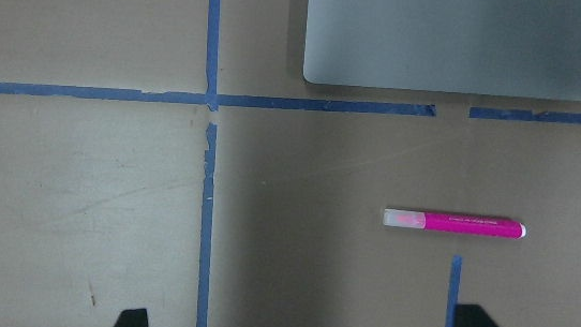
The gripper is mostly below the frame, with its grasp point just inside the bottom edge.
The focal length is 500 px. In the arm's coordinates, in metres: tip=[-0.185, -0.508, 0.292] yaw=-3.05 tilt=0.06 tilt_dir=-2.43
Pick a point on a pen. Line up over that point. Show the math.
Pen: pixel (455, 224)
Where the gripper would land: (259, 175)
Gap right in the image ≈ 0.180 m
Gap up in the image ≈ -0.051 m
Image right, in the arm's axes = (cos(yaw), sin(yaw)) = (cos(-3.05), sin(-3.05)) = (-0.996, -0.091)
Image up, in the arm's axes = (-sin(yaw), cos(yaw)) = (0.091, -0.996)
Move = gap right × image right + gap up × image up = 0.180 × (-0.996, -0.091) + (-0.051) × (0.091, -0.996) = (-0.184, 0.034) m
Goal = tip + move = (-0.185, -0.508) + (-0.184, 0.034) = (-0.369, -0.474) m
Distance to move = √((-0.184)² + 0.034²) = 0.187 m
Already lined up (within 0.02 m)? 0.187 ≥ 0.02, so no
